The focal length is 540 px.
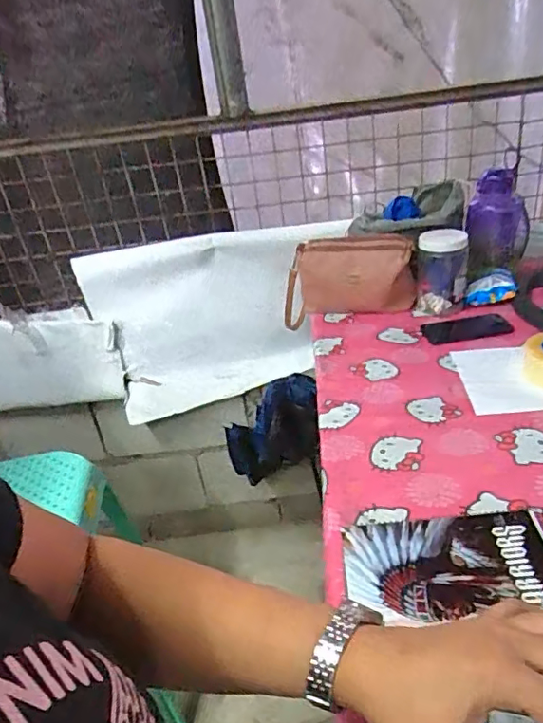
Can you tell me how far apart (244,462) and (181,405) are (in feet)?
0.754

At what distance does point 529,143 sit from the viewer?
1282mm

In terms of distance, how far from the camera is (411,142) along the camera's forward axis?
1238mm

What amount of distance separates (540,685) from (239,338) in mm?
1157

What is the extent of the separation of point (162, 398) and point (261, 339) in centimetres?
28.9

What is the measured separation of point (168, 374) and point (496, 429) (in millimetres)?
833

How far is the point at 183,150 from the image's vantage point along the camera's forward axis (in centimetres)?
119.7

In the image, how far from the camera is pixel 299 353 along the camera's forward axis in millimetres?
1337

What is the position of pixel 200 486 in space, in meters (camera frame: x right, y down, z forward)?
(-0.202, 0.359, 1.538)

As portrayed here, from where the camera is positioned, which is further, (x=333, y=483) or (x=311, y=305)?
(x=311, y=305)

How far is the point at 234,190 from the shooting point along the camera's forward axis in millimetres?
1260

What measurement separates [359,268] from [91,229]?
60.7 centimetres

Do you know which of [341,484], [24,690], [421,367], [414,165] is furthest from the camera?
[414,165]

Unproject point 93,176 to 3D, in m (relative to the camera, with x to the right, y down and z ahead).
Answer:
(-0.376, -0.391, 1.218)

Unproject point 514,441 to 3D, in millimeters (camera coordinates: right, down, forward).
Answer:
(339, 112, 728)

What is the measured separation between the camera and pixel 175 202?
126.4 cm

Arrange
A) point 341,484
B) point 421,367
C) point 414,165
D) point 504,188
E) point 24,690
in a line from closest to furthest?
point 24,690 → point 341,484 → point 421,367 → point 504,188 → point 414,165

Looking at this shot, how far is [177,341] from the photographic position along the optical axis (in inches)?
52.92

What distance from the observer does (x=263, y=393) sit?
1.396m

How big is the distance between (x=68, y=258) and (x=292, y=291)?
519mm

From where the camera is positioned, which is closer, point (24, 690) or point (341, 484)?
point (24, 690)

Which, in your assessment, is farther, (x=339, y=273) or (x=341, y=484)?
(x=339, y=273)

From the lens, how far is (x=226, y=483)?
1.530m
